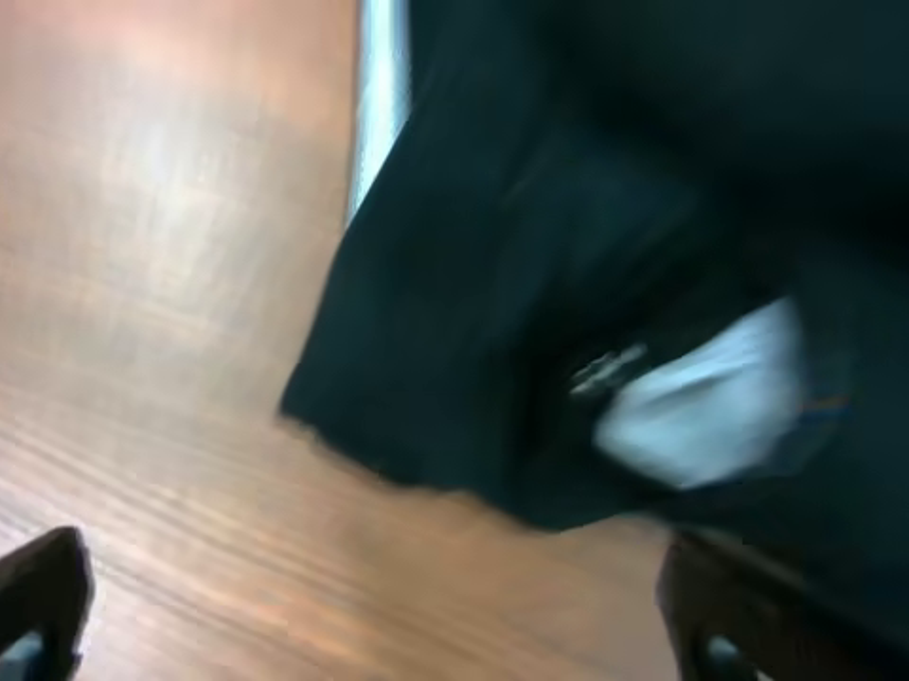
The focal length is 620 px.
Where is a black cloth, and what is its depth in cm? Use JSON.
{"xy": [671, 161], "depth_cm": 18.7}
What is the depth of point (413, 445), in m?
0.188
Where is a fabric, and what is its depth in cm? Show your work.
Pixel: (695, 422)
Edges: (623, 464), (799, 363)
Size in the image = √((799 - 623)² + (464 - 363)²) = 203 px
Actual size ≈ 5.6 cm
Distance from the camera = focal length · actual size / size in the image = 620 · 5.6 / 203 = 17.1 cm
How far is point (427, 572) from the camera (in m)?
0.190
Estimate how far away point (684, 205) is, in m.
0.183
